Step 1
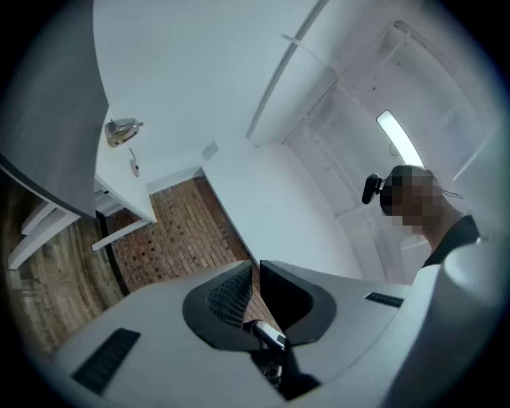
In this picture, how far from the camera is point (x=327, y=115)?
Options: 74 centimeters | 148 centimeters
148 centimeters
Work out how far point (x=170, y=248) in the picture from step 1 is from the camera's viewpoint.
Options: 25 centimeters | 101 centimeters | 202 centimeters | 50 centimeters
101 centimeters
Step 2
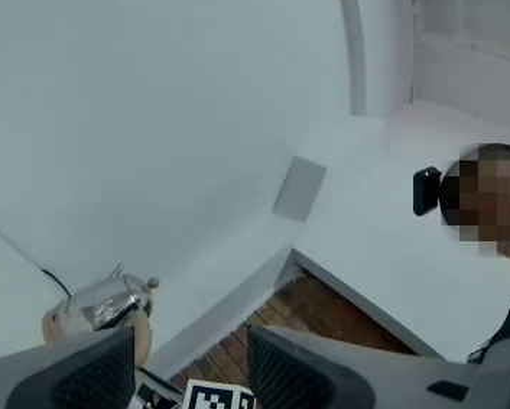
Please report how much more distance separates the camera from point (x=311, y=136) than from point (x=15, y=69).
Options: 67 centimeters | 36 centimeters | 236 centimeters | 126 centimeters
67 centimeters
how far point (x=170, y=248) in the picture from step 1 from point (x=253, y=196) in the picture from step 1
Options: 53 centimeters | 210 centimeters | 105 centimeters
105 centimeters
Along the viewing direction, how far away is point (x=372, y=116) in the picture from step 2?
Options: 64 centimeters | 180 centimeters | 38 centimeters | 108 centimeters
108 centimeters
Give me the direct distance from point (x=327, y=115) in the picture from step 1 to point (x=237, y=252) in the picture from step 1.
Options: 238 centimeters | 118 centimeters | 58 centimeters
238 centimeters
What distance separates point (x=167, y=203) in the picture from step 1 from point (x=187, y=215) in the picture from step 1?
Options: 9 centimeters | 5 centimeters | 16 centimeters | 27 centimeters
27 centimeters
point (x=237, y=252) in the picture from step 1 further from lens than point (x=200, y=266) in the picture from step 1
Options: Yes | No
Yes
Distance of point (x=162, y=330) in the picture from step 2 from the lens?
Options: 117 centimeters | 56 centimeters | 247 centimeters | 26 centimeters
56 centimeters
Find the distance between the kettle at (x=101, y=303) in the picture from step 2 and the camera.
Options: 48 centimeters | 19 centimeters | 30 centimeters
30 centimeters
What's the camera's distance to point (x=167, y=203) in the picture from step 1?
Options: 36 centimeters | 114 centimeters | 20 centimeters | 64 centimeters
114 centimeters
